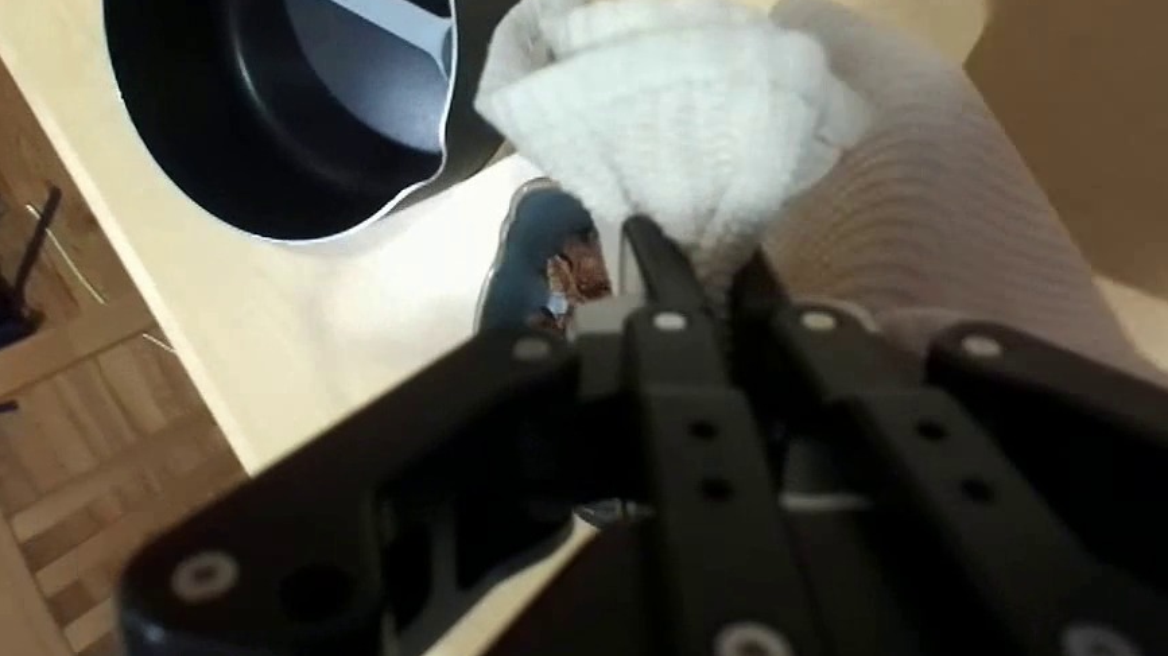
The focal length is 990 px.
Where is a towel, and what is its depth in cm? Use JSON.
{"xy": [674, 103], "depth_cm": 16.7}
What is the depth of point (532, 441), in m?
0.118
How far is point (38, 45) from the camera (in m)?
0.645
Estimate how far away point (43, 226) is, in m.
1.798
